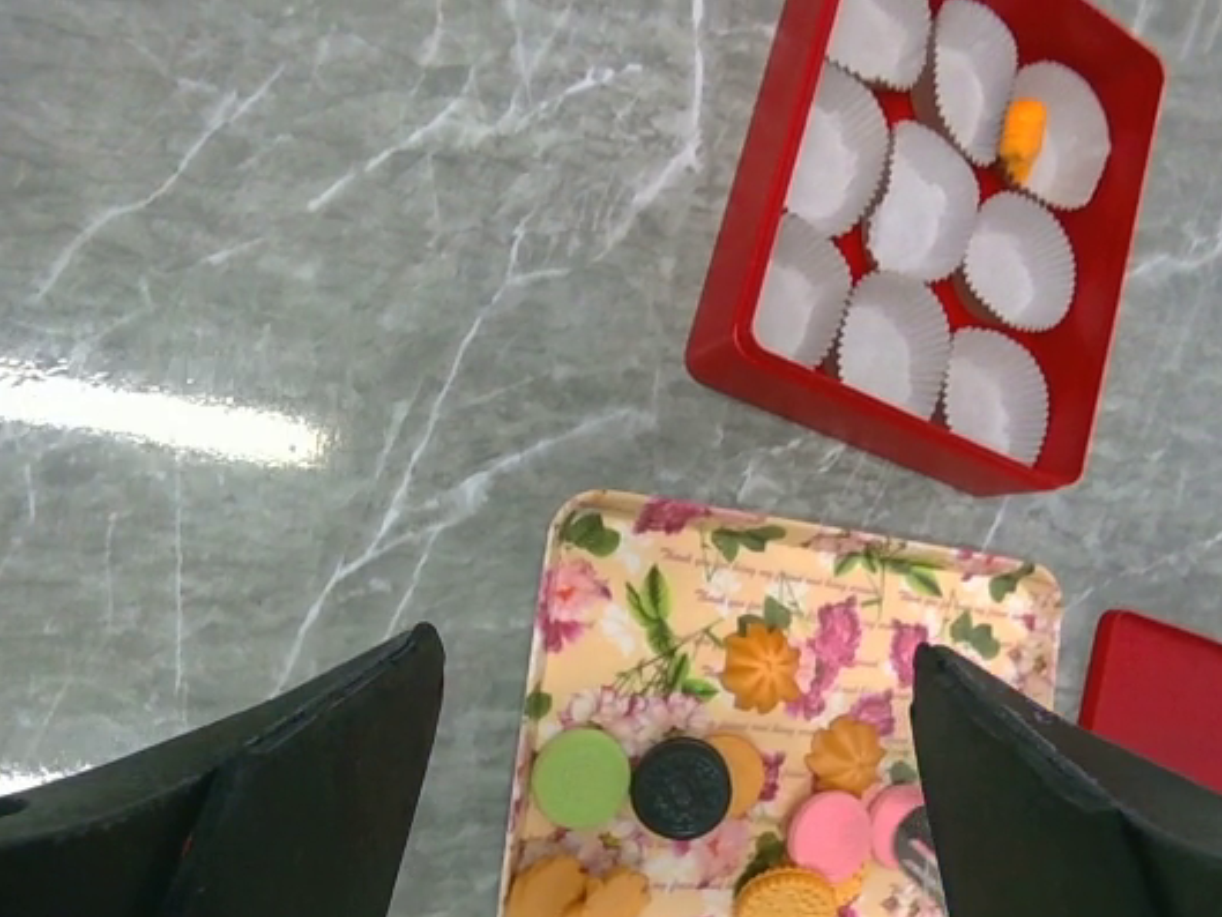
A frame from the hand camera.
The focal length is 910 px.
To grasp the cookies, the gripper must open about 0.035 metres.
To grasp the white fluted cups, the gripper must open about 0.050 metres.
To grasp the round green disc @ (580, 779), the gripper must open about 0.044 metres.
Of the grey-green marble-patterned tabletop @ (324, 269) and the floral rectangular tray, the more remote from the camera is the floral rectangular tray.
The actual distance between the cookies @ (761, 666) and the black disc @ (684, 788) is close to 0.067 metres.
